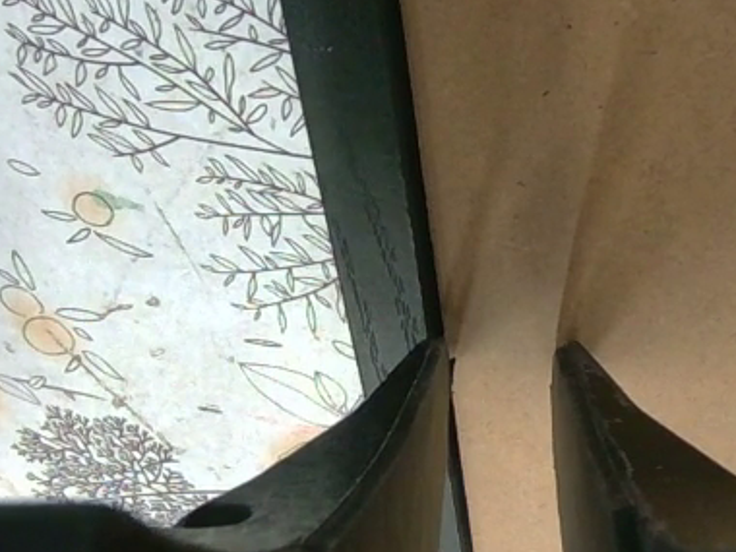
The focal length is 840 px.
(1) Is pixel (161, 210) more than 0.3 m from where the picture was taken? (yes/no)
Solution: no
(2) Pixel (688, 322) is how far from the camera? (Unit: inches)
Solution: Looks like 5.4 in.
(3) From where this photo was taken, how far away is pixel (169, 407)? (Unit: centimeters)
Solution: Looks like 20.5 cm.
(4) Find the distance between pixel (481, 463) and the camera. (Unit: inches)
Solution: 6.7 in from the camera.
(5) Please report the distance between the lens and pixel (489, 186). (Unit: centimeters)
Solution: The camera is 13.4 cm from pixel (489, 186).
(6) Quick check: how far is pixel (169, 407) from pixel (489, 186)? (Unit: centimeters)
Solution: They're about 10.6 cm apart.
